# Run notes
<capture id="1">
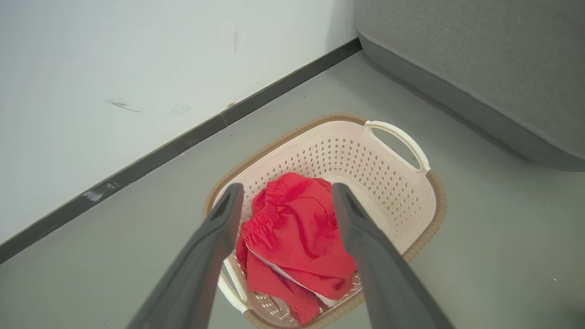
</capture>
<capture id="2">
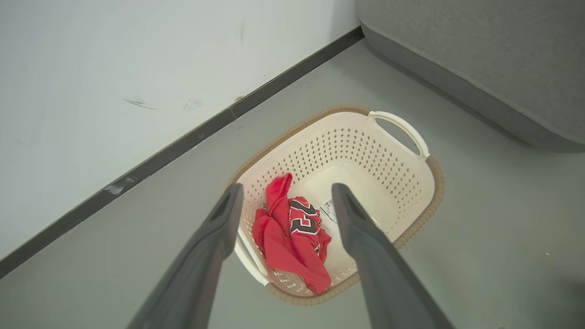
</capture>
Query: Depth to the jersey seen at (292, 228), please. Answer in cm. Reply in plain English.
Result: The depth is 35.7 cm.
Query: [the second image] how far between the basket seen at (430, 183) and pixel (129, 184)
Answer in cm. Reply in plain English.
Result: 66.8 cm or so.
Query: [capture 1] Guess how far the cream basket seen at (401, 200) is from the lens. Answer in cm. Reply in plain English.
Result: The depth is 36.1 cm.
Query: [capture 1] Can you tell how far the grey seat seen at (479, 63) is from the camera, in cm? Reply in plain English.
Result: Around 36.1 cm.
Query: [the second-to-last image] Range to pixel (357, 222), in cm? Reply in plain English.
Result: The camera is 8.1 cm from pixel (357, 222).
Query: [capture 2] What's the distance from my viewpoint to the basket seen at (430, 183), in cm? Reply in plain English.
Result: Maybe 32.0 cm.
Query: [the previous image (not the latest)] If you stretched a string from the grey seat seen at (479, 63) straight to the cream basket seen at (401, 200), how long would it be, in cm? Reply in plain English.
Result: Roughly 26.4 cm.
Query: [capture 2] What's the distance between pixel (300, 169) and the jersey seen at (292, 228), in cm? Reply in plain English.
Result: approx 14.5 cm
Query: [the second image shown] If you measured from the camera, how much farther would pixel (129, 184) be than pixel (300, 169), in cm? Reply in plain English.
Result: by 9.8 cm
